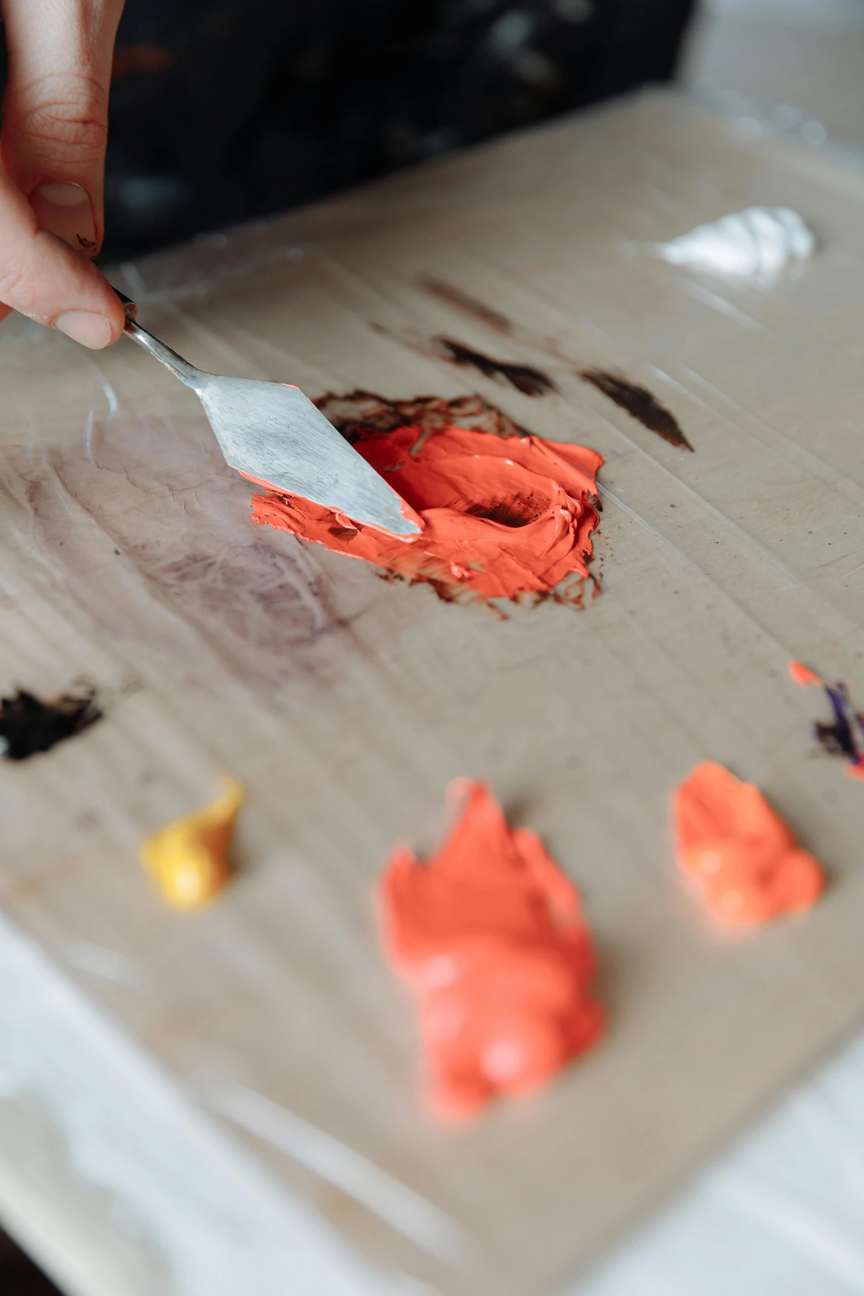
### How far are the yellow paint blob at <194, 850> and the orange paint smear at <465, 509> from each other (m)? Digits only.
0.101

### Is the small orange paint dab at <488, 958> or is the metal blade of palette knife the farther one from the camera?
metal blade of palette knife

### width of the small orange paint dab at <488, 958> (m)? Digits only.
0.030

